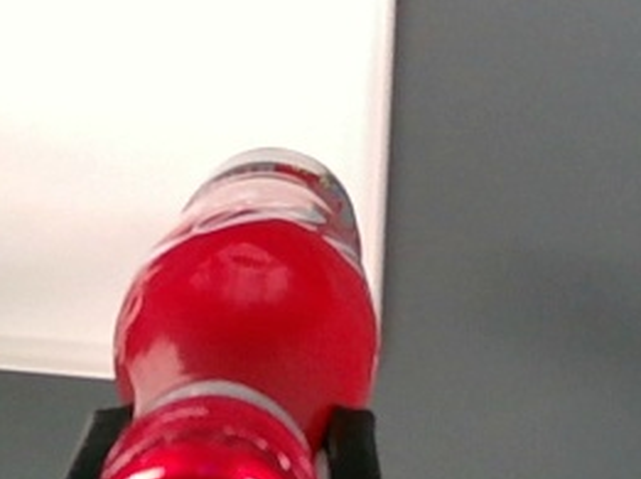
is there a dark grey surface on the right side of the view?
yes, there is

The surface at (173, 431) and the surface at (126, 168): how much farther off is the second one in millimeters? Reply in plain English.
The distance from the camera to the surface at (126, 168) exceeds that to the surface at (173, 431) by 399 mm.

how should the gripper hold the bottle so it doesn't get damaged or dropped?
firmly but without squeezing too hard

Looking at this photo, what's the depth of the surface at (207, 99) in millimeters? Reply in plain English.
Looking through the camera, the surface at (207, 99) is about 513 mm away.

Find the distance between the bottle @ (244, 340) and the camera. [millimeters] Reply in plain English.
The distance between the camera and the bottle @ (244, 340) comes out to 168 mm.

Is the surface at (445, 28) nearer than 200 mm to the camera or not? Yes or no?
No

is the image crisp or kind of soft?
soft and a bit grainy

